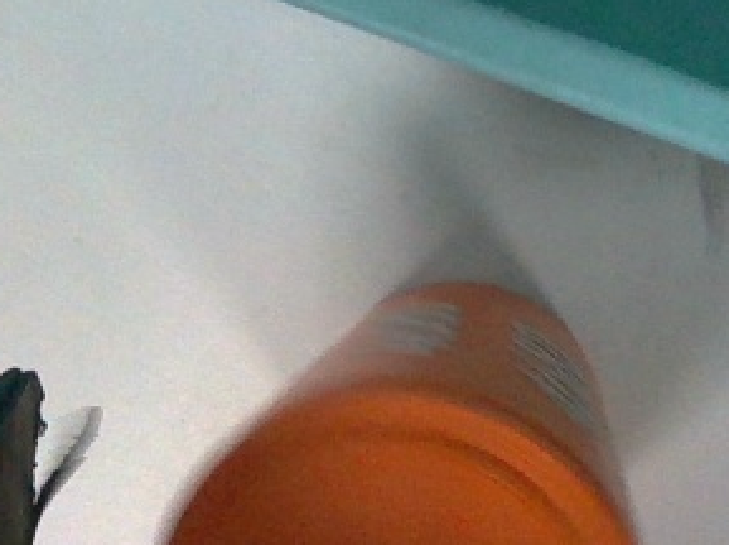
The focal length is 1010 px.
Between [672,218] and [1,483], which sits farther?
[672,218]

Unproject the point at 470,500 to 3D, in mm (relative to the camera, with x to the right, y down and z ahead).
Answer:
(9, 20, 91)

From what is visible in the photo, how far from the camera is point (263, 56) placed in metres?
0.171

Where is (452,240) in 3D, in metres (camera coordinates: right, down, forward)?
(0.014, -0.006, 0.168)

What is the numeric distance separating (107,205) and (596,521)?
11.6 centimetres

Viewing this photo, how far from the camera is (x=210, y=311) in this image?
0.579 feet

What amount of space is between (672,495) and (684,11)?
0.077 meters

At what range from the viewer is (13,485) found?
94mm

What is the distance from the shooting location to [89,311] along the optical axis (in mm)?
181

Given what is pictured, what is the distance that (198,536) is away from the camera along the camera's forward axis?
0.310ft

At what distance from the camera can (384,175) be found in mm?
169

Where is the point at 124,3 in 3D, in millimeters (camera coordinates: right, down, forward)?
(-43, -48, 175)

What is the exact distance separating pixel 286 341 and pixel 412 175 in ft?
0.117

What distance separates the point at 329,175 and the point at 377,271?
18 mm

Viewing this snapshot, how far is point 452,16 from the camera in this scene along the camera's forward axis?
67mm

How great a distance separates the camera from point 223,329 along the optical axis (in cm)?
17.6

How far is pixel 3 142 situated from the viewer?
182 mm

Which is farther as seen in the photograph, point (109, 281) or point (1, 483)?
point (109, 281)

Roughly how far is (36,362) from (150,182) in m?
0.039

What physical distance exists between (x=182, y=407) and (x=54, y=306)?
30 millimetres
